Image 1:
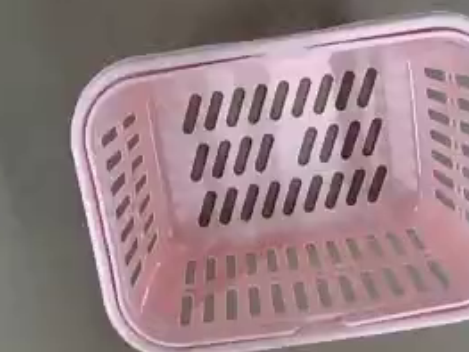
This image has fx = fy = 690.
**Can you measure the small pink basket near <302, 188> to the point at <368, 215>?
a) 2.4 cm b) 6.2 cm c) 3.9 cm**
b

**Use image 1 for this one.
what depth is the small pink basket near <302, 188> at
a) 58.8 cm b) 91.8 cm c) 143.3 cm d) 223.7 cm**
a

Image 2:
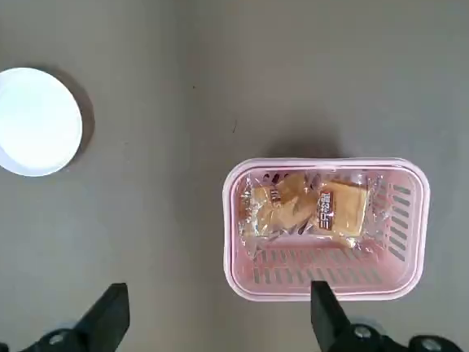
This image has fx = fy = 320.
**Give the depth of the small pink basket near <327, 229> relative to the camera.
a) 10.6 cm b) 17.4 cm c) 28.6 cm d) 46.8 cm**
d

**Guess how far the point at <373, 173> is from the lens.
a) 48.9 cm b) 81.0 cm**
a

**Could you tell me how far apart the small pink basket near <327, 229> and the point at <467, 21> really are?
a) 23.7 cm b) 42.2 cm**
b

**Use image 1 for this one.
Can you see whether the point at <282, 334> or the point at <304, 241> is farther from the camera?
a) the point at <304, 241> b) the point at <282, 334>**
a

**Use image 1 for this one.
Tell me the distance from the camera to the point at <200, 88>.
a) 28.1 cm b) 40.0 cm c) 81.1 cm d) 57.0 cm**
d

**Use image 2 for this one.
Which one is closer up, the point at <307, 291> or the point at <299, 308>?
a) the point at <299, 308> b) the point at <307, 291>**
b

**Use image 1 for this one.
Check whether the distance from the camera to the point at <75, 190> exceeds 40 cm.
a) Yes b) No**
a

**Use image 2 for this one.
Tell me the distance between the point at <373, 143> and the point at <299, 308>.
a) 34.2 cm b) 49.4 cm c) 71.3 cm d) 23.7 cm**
a

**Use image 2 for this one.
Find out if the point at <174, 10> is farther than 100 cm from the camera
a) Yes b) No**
b

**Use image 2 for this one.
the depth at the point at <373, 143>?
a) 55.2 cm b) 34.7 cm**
a

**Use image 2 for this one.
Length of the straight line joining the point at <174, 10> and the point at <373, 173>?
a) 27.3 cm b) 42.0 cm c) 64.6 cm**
b

